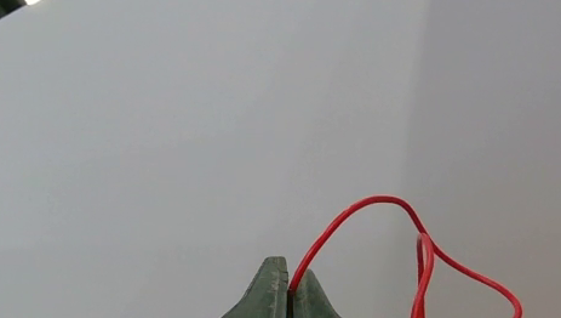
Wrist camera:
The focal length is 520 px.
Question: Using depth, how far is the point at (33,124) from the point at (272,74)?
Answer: 30.4 cm.

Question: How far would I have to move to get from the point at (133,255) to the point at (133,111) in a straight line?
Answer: 18.1 cm.

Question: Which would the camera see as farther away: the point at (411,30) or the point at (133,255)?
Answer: The point at (411,30).

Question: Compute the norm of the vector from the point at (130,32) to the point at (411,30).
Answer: 39.1 cm.

